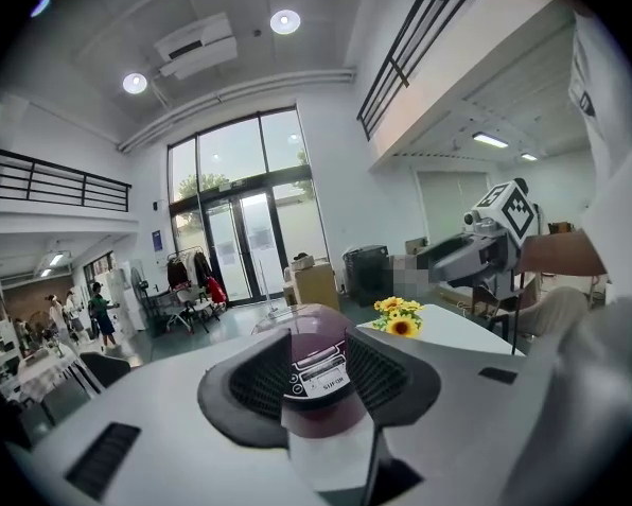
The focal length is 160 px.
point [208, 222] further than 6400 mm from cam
Nope.
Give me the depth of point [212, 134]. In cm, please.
About 302 cm.
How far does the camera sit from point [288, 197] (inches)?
About 131 in.
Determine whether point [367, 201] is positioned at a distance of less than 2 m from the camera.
Nope.
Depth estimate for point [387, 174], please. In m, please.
About 3.17 m.
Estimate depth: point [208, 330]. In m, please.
About 2.46 m.
